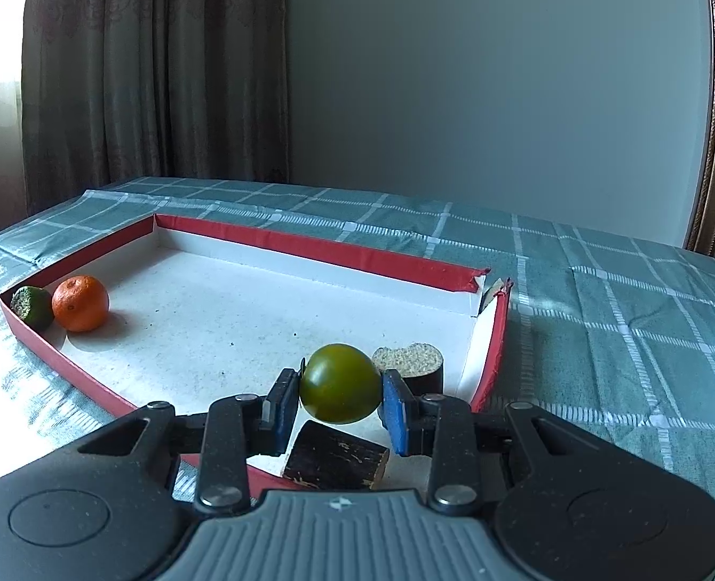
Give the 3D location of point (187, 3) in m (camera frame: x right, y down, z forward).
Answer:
(-0.423, -0.731, 0.753)

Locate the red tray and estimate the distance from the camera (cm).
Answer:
(291,240), 31.1 cm

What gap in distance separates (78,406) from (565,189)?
1029mm

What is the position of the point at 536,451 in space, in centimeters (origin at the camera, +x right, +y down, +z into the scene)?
(3.5, 3.1, 6.8)

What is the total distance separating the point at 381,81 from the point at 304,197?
0.703 metres

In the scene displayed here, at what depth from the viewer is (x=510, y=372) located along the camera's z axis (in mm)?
226

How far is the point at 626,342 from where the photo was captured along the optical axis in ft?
0.817

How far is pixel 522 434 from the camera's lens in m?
0.076

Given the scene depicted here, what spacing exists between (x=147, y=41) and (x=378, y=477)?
1.010 m

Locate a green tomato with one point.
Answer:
[340,384]

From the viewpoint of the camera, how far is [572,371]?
22.3 cm

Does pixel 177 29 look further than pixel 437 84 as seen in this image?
No

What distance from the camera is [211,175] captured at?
1.033 m

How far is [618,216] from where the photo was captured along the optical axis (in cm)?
82.4

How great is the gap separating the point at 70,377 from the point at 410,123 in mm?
1050

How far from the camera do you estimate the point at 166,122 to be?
0.889 meters

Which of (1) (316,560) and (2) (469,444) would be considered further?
(2) (469,444)

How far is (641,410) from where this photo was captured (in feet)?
0.615

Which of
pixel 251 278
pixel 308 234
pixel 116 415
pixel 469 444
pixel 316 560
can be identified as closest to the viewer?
pixel 316 560

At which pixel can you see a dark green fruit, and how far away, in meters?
[32,308], 0.212 meters
